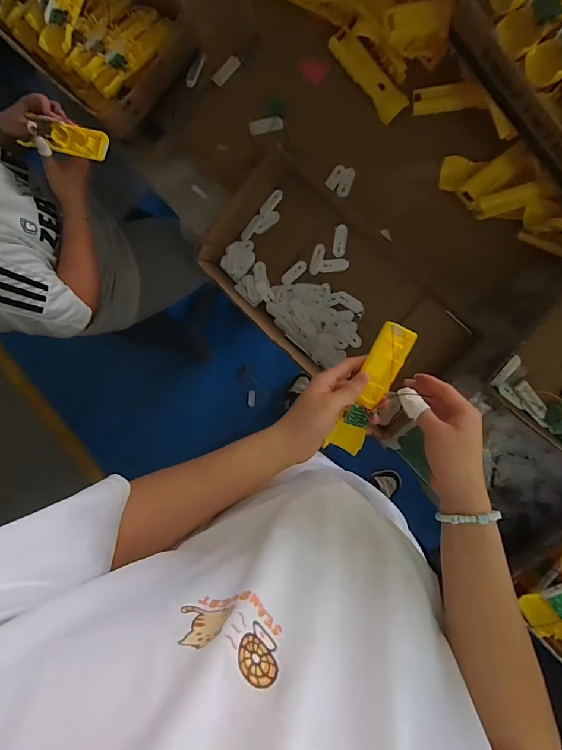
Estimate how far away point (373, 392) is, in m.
0.440
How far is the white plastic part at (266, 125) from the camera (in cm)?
66.1
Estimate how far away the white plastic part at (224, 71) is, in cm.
66.3
